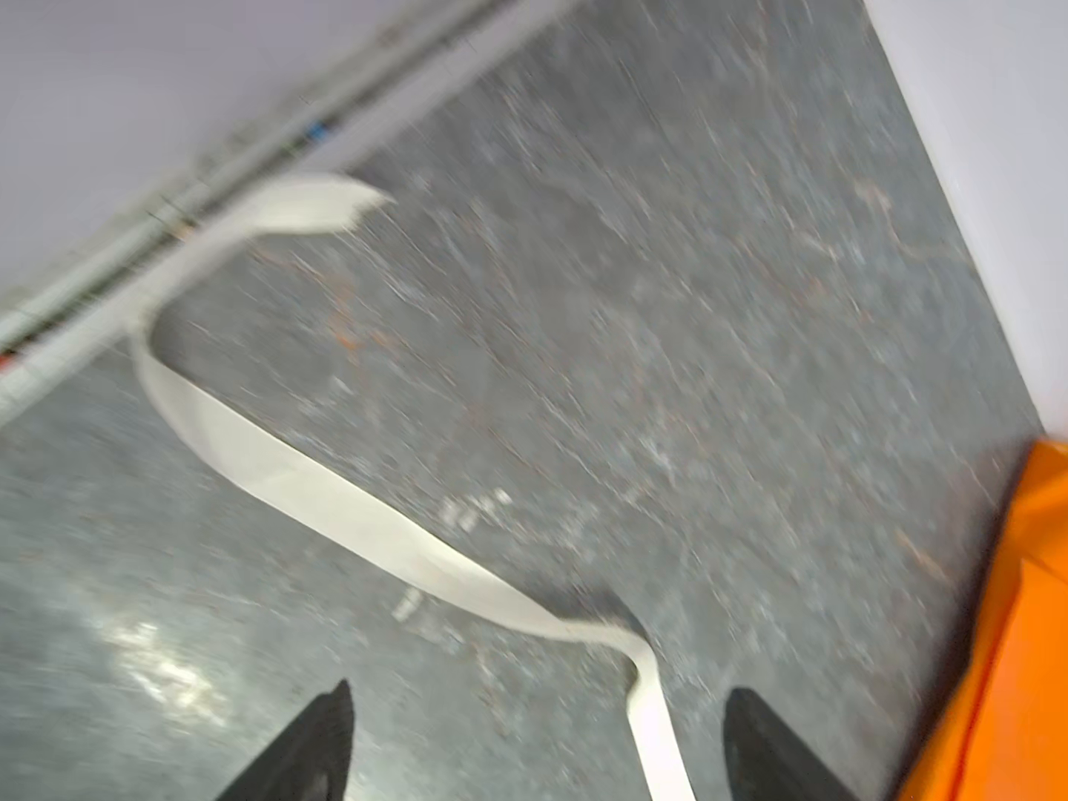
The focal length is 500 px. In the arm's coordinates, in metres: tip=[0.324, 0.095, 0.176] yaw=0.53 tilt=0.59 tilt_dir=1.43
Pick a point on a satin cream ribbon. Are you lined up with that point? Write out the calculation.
Satin cream ribbon: pixel (297, 205)
Where the gripper would land: (392, 543)
Offset right in the picture ≈ -0.042 m
Offset up in the picture ≈ 0.148 m
Picture right, in the arm's axes = (cos(yaw), sin(yaw)) = (cos(0.53), sin(0.53)) = (0.863, 0.506)
Picture up, in the arm's axes = (-sin(yaw), cos(yaw)) = (-0.506, 0.863)
Move = offset right × picture right + offset up × picture up = -0.042 × (0.863, 0.506) + 0.148 × (-0.506, 0.863) = (-0.111, 0.106) m
Target = tip + move = (0.324, 0.095) + (-0.111, 0.106) = (0.213, 0.201) m
Distance to move = √((-0.111)² + 0.106²) = 0.153 m
Lined up (within 0.02 m)? 0.153 ≥ 0.02, so no
